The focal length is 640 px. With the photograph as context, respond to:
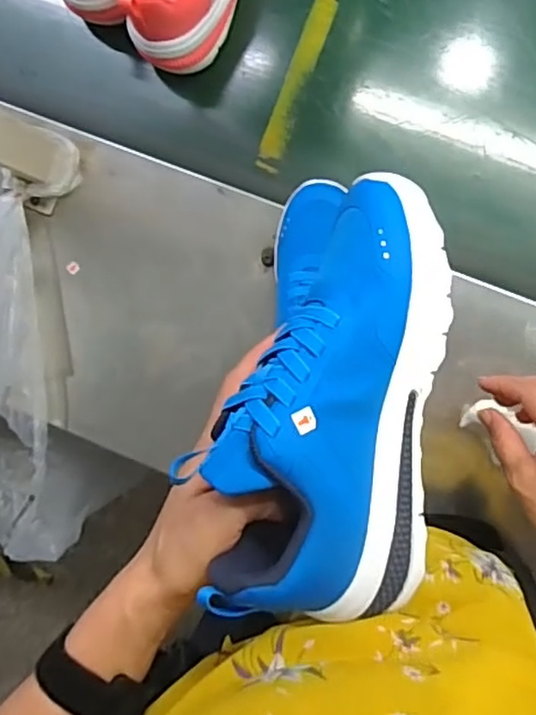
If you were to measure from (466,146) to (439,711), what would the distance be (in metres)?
0.470

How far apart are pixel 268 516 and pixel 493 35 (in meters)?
0.481

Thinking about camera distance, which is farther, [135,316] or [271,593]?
[135,316]

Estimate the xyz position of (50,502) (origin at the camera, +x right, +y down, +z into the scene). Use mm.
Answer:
(-210, 138, 651)

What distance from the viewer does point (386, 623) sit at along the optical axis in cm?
33.7

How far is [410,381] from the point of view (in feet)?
1.095

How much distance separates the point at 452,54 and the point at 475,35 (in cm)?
2.8

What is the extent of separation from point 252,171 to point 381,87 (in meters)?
0.145

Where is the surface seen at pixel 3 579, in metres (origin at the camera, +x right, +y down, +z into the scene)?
(-0.544, 0.455, 1.412)

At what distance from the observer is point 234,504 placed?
0.335m

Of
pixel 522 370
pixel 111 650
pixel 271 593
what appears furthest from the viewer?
pixel 522 370

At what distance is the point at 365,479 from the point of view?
1.068 feet

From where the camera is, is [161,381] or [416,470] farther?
[161,381]

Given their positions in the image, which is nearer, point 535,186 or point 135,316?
point 535,186

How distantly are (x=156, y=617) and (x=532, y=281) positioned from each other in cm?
41.3

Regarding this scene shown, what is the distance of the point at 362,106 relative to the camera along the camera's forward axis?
57.6cm

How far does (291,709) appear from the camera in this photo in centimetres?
26.2

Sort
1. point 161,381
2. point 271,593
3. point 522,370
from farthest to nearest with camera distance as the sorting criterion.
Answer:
point 161,381 > point 522,370 > point 271,593

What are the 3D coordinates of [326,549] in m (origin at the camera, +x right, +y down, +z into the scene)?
(0.029, 0.091, 0.312)

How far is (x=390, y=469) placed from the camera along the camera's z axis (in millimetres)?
331

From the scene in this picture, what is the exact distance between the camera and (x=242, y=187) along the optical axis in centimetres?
58.2

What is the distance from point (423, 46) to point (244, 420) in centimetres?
43.7

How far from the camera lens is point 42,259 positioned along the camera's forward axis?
2.006ft
